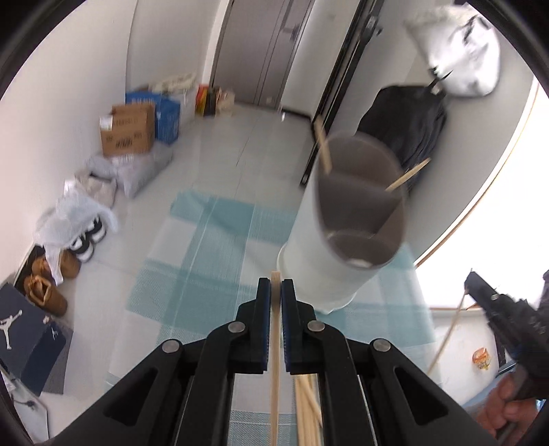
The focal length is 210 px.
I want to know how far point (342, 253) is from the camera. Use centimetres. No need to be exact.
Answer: It's roughly 18 centimetres from the lens.
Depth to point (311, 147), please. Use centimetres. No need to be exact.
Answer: Close to 163 centimetres.
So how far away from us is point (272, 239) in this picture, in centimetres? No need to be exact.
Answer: Depth: 31 centimetres.
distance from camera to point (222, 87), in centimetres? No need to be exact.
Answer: Maybe 196 centimetres.
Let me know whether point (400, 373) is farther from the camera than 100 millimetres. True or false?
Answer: false
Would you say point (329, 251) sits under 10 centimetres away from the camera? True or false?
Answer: false
